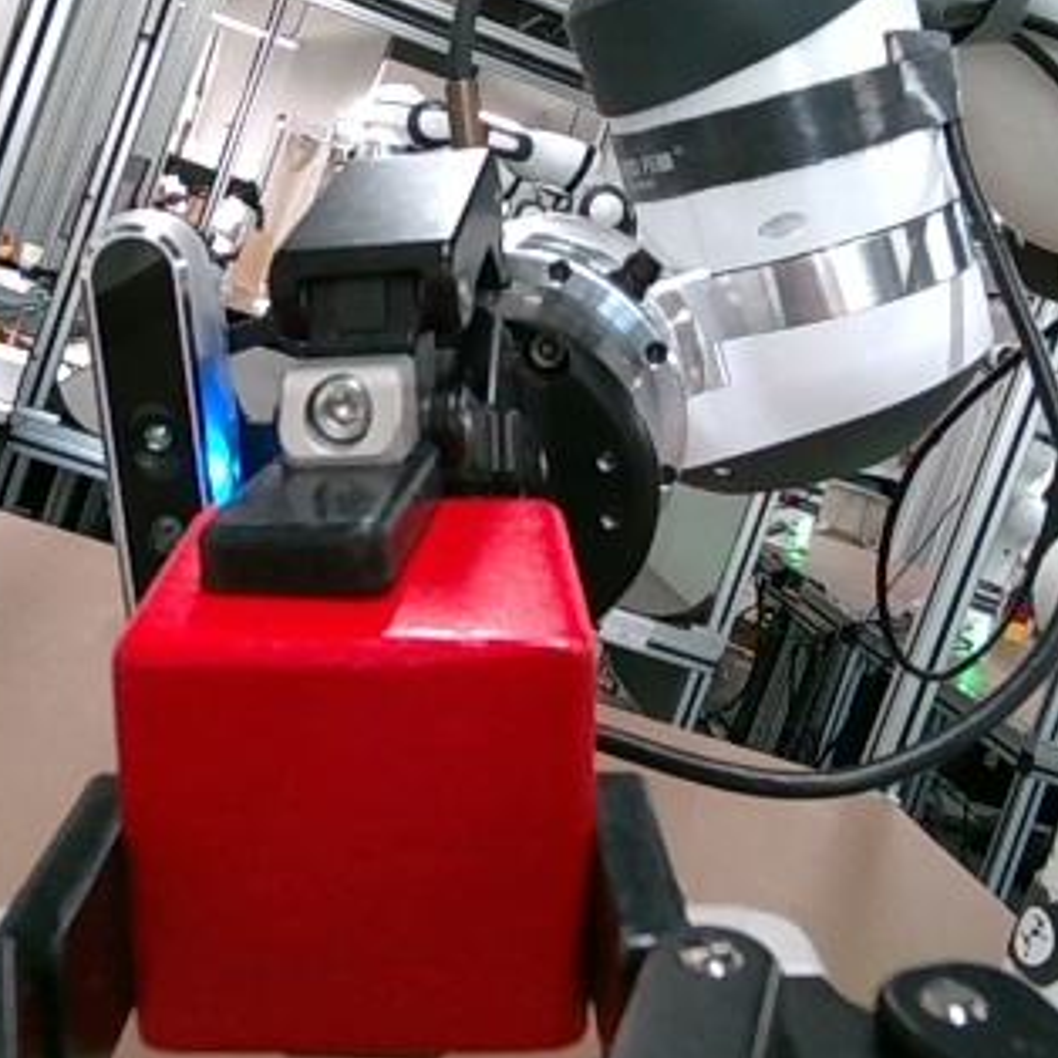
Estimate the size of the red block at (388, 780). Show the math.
Physical span ~ 4.8 cm
Edge pixels: (121, 795), (592, 769)
Apparent span = sqrt((592 - 121)**2 + (795 - 769)**2) = 472 px
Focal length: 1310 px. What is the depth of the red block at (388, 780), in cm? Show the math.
Distance = focal length * physical span / apparent span = 1310 * 4.8 / 472 = 13.3 cm
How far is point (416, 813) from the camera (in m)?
0.13
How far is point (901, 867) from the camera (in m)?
1.30
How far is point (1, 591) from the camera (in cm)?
120.3
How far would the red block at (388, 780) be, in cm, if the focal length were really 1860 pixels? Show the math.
Distance = focal length * physical span / apparent span = 1860 * 4.8 / 472 = 18.9 cm
